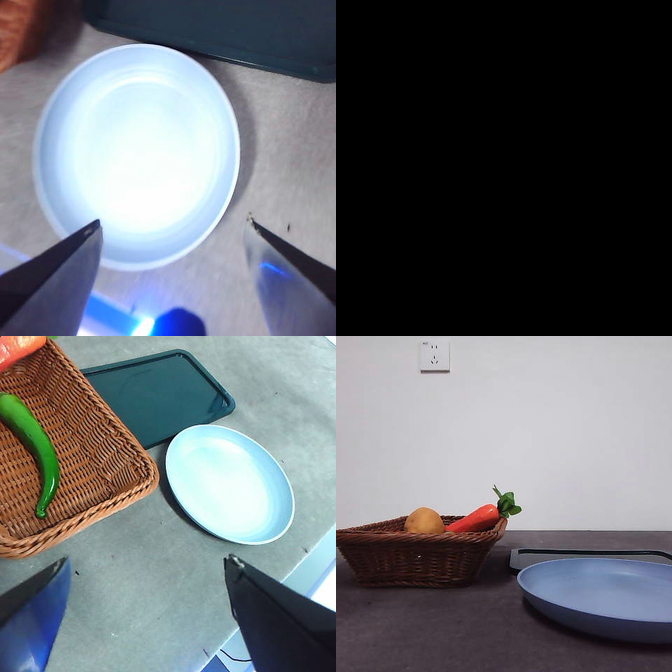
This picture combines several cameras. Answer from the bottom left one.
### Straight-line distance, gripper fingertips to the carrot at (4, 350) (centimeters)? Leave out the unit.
37.0

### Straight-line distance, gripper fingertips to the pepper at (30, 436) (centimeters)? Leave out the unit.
28.6

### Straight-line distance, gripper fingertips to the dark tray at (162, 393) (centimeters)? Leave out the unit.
44.6

